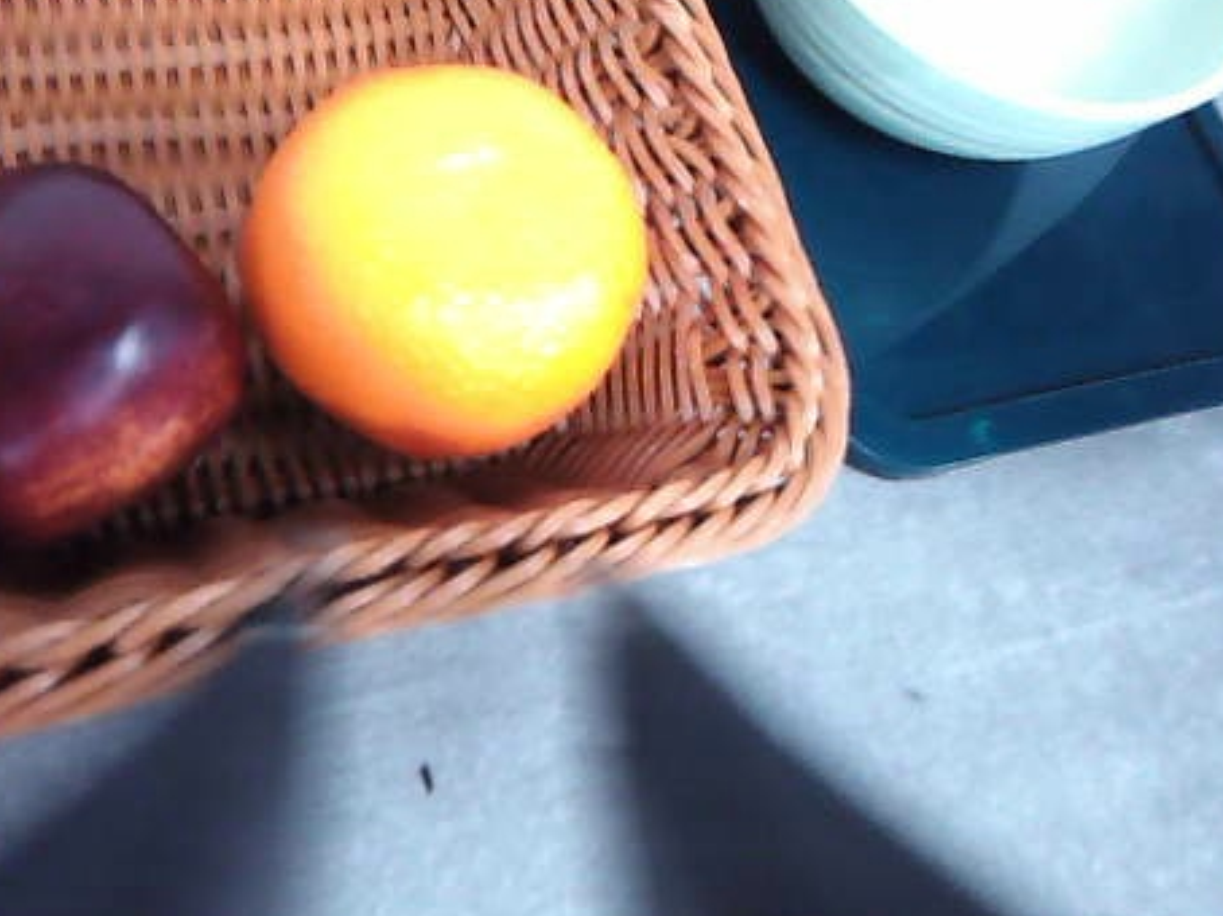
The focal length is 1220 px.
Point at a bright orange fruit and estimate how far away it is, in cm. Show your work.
Position in the image: (445, 230)
Edges: (306, 119), (584, 397)
Size in pixels = sqrt((584 - 306)^2 + (397 - 119)^2) = 393 px
Real size: about 7.3 cm
Depth = focal length * real size / size in pixels = 1220 * 7.3 / 393 = 22.7 cm
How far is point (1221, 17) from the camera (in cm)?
30.8
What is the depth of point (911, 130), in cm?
30.4
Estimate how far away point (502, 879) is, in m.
0.235
